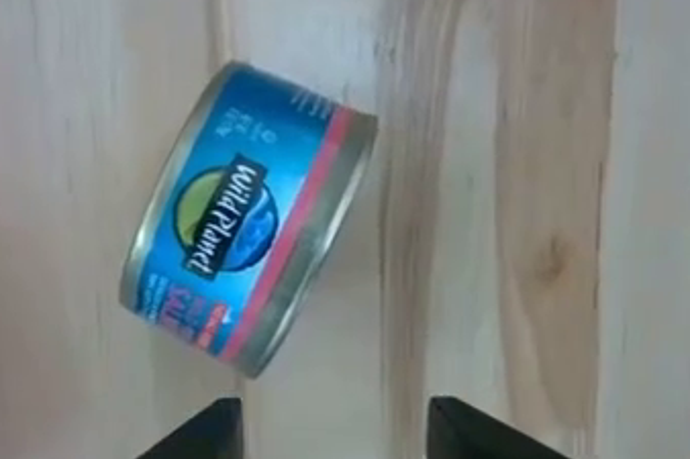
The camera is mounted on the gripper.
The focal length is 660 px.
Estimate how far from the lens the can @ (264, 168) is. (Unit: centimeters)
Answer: 15.7 centimeters
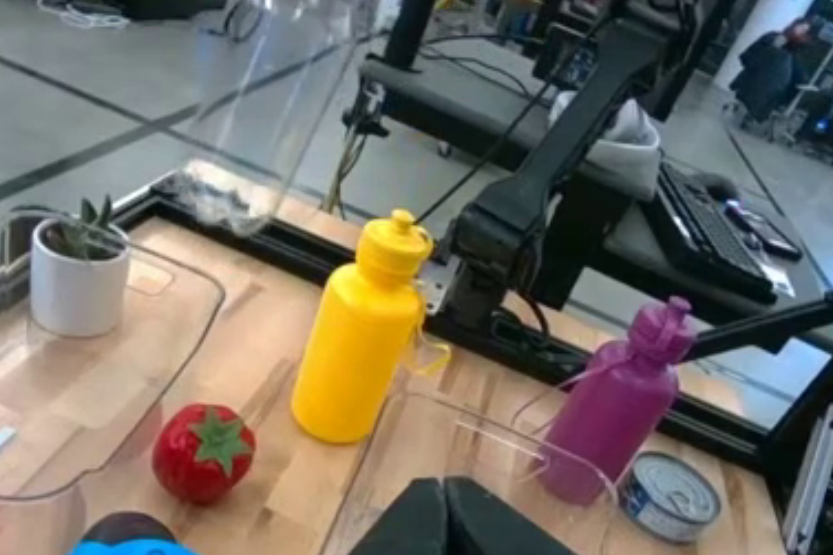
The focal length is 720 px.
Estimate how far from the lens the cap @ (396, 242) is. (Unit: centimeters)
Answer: 50.1 centimeters
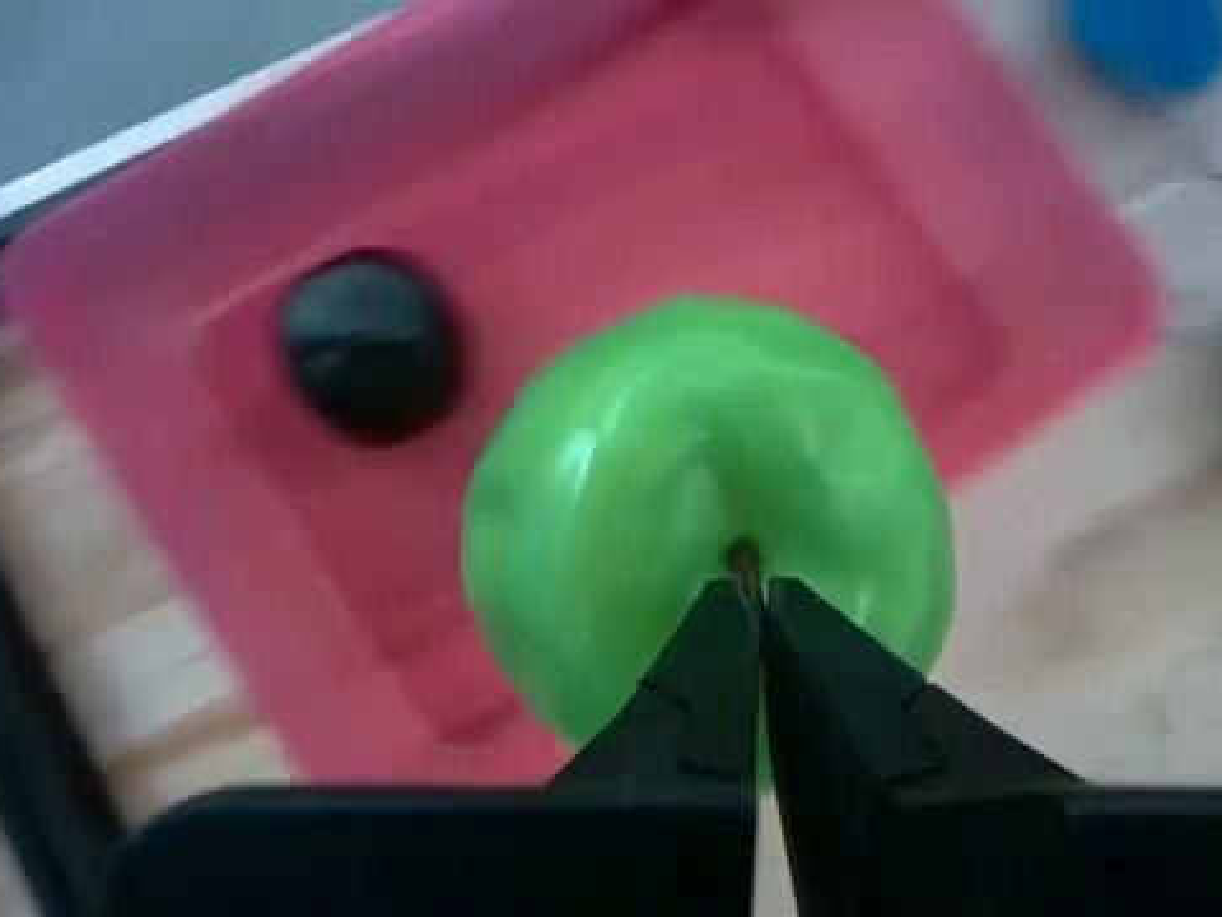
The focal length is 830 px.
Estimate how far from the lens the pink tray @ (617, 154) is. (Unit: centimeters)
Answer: 28.1 centimeters
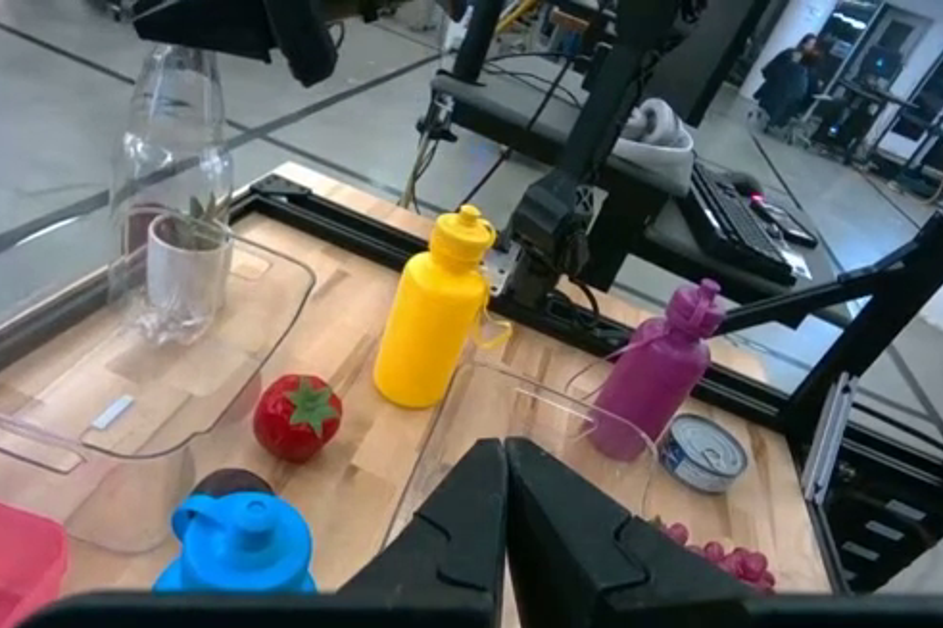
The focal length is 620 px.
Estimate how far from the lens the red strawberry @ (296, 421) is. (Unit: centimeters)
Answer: 46.3 centimeters
